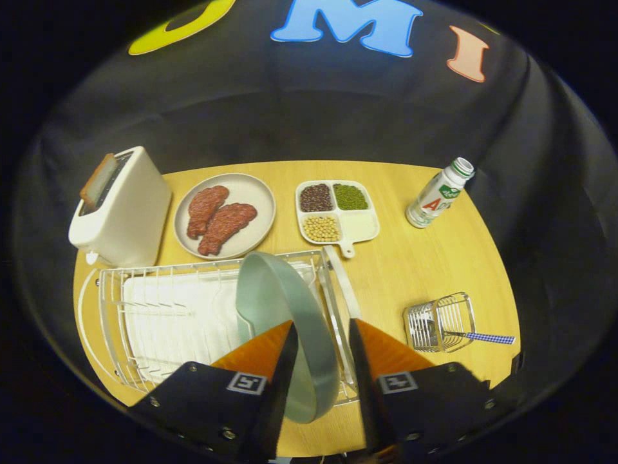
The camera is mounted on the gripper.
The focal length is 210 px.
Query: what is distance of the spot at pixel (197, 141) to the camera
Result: 45.0 centimeters
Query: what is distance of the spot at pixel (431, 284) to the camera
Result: 34.2 centimeters
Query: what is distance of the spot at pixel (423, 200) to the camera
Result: 35.9 centimeters
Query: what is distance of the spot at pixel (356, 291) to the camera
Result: 32.9 centimeters
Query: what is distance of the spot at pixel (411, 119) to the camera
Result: 48.4 centimeters
